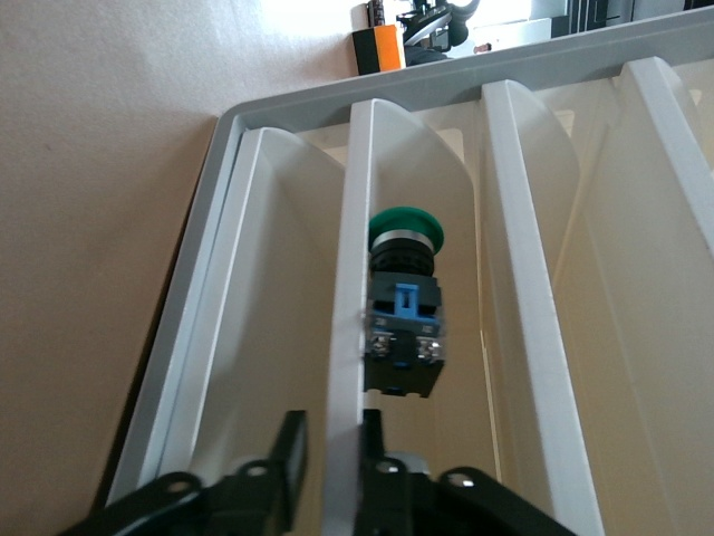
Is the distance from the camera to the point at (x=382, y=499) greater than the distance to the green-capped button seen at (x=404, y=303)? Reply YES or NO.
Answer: NO
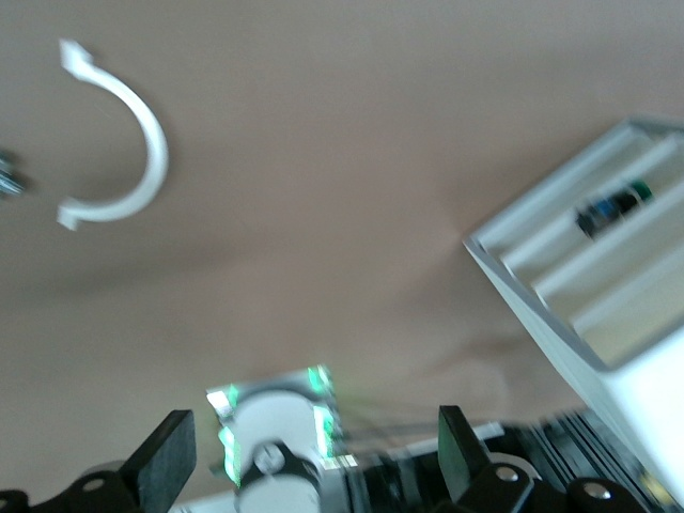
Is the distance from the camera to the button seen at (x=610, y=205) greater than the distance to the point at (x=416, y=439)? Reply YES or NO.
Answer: NO
